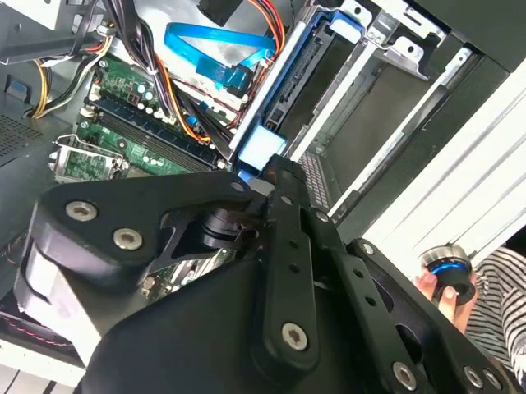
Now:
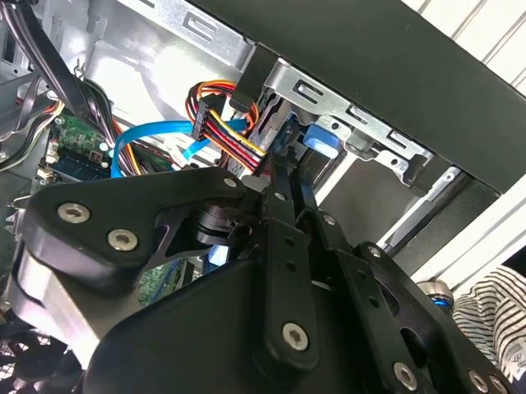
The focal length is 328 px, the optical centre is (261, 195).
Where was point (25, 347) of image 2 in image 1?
hidden
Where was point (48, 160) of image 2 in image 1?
[91, 98]
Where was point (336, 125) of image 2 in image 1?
[358, 10]
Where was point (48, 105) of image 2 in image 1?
[96, 42]
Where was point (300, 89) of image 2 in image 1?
out of view
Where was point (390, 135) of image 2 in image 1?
[407, 12]
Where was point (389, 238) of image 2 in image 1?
[406, 127]
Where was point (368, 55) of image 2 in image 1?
out of view
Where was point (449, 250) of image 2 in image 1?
[466, 212]
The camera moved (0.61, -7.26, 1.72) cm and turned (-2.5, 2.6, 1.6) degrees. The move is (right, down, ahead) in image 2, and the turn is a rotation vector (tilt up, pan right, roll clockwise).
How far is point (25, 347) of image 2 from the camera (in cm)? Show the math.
Same point in image 1: hidden, so can't triangulate
Estimated depth ≈ 32.6 cm
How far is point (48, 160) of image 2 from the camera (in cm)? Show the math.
Same point in image 1: (91, 98)
Lens distortion: small
With the camera's turn undone = (91, 98) rotated by (2.5, -2.6, -1.6) degrees = (66, 85)
Disparity in y = 85 − 160 = -75 px
Pixels from centre = 85 − 195 = -110 px
Depth = (focal length × move down − pixels from centre × move ahead) / disparity = (328 × (-7.26) − (-110) × 1.72) / (-75) = (-2381.28 − (-189.2)) / (-75) = -2192.08 / (-75) = 29.2 cm
